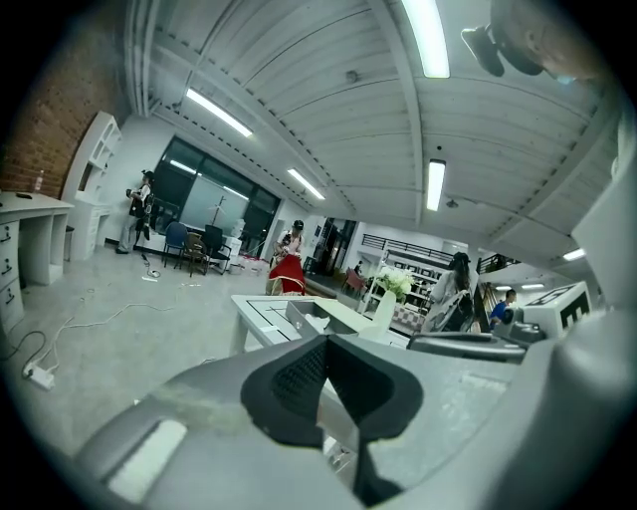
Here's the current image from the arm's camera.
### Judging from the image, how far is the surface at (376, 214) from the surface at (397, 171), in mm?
Roughly 1936 mm in a straight line.

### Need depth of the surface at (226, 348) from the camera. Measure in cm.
The depth is 108.5 cm.

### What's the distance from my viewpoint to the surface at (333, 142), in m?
Maybe 2.048 m.

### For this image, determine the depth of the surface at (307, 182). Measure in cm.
The depth is 297.8 cm.

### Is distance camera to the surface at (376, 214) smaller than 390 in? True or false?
true

